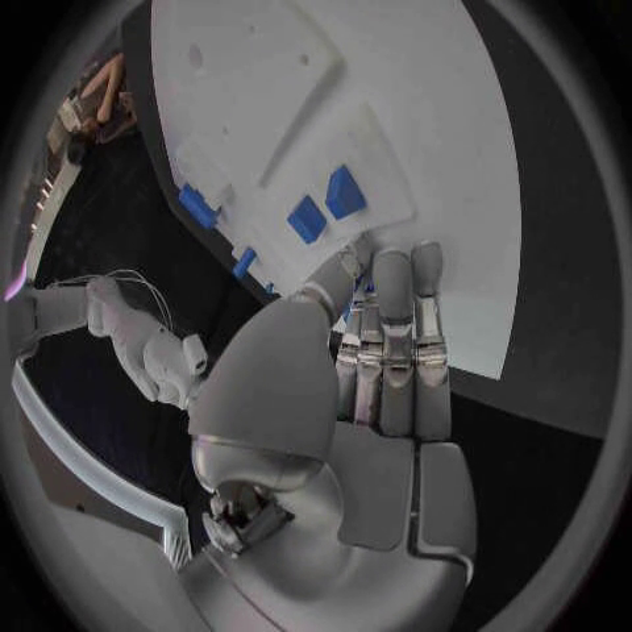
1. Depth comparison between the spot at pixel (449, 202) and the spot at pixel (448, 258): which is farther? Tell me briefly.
The more distant is the spot at pixel (448, 258).
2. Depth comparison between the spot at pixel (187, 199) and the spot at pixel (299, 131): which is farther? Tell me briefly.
The more distant is the spot at pixel (187, 199).
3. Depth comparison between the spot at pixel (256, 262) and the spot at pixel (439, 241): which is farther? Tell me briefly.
The more distant is the spot at pixel (256, 262).
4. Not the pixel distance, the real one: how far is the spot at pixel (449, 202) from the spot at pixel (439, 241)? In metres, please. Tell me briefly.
0.022 m
